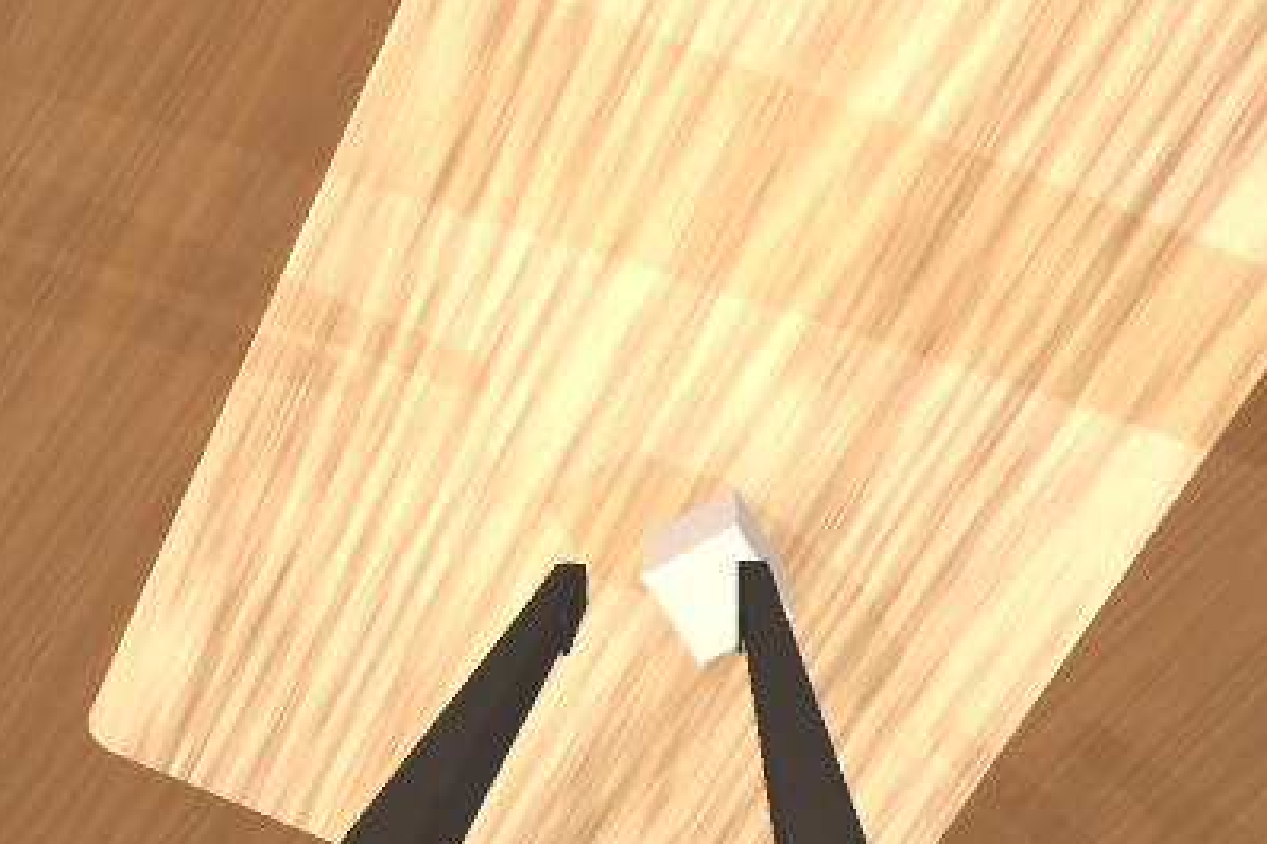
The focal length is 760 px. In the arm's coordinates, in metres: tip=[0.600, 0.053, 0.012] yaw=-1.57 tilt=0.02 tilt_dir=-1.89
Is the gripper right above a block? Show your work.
Block: at (705, 571)
Spot straight below the gripper: (679, 466)
Gap right in the image ~ 0.008 m
Gap up in the image ~ -0.018 m
Image right, in the arm's axes = (cos(yaw), sin(yaw)) = (cos(-1.57), sin(-1.57)) = (0.001, -1.000)
Image up, in the arm's axes = (-sin(yaw), cos(yaw)) = (1.000, 0.001)
Move = gap right * image right + gap up * image up = 0.008 * (0.001, -1.000) + (-0.018) * (1.000, 0.001) = (-0.018, -0.008) m
New position = tip + move = (0.600, 0.053) + (-0.018, -0.008) = (0.582, 0.045) m
Distance to move = sqrt((-0.018)**2 + (-0.008)**2) = 0.01970 m
Lined up (within 0.02 m)? 0.01970 < 0.02, so yes
